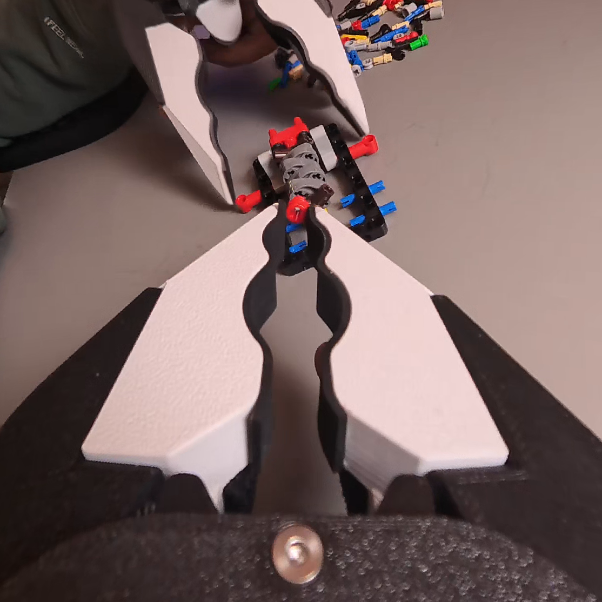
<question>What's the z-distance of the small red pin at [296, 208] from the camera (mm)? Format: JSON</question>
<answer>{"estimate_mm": 146}</answer>
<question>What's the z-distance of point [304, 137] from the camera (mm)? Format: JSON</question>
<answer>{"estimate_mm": 229}</answer>
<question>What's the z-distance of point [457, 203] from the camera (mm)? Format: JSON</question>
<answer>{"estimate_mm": 204}</answer>
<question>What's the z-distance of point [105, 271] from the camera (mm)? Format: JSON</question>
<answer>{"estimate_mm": 279}</answer>
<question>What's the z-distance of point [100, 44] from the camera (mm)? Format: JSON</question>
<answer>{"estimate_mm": 320}</answer>
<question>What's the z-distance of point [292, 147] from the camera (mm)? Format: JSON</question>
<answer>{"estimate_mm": 230}</answer>
